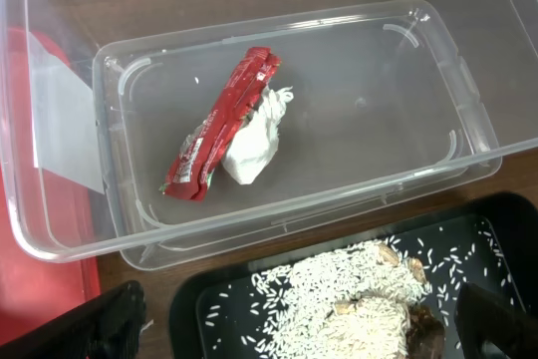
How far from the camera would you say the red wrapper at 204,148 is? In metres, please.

0.214

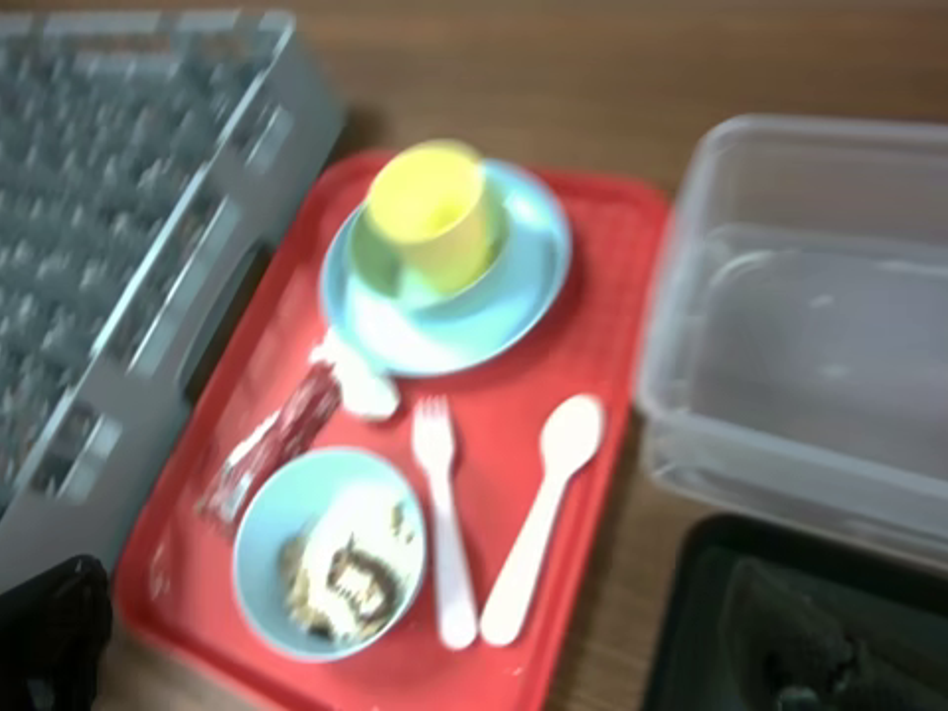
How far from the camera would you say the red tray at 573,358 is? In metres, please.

0.427

